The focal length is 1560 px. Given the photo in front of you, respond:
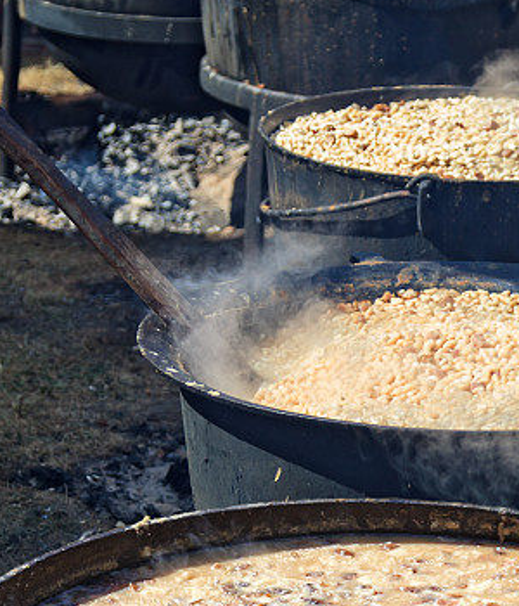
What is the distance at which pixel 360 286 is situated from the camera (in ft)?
15.5

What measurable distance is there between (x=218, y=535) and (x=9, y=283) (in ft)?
16.4

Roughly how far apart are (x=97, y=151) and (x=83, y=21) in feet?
6.99

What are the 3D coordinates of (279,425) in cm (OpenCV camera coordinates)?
(5, 29, 375)

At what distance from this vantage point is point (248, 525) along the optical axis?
326 centimetres

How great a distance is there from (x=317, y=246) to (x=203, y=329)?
119 cm

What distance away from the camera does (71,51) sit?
8188mm

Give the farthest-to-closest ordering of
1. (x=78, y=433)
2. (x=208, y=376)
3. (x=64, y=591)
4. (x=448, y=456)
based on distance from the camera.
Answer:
(x=78, y=433)
(x=208, y=376)
(x=448, y=456)
(x=64, y=591)

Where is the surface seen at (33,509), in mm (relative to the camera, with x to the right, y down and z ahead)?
(-826, 756, 5690)

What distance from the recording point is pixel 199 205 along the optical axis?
29.9 ft

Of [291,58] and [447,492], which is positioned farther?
[291,58]

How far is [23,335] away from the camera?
740cm

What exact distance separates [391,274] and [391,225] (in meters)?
0.58

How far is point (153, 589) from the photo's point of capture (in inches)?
122

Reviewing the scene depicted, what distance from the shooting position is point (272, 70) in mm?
6777

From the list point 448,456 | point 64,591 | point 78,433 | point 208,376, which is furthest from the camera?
point 78,433

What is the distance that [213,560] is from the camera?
322 centimetres

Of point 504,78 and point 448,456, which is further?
point 504,78

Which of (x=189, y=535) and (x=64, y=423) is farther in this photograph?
(x=64, y=423)

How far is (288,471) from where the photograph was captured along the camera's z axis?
3807 mm

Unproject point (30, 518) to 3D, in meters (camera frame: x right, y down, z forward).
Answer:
(-0.83, 0.78, 5.62)

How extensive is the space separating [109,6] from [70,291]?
1.43m

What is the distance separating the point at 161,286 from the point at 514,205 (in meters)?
1.44
